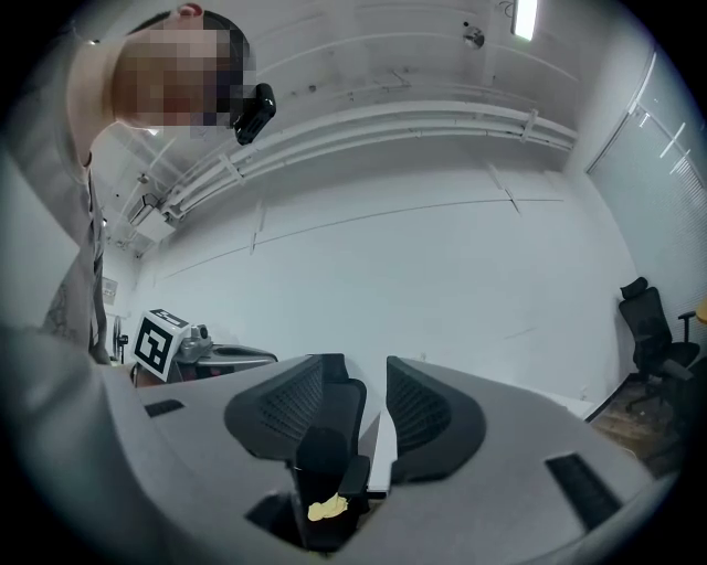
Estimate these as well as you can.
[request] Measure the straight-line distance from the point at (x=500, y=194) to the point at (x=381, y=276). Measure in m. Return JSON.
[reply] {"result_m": 1.339}
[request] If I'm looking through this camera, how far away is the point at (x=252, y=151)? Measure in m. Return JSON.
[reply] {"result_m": 1.075}
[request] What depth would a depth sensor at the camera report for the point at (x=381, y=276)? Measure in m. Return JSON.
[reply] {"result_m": 1.085}
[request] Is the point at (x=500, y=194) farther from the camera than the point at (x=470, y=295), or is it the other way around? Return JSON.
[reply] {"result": "point at (x=500, y=194)"}
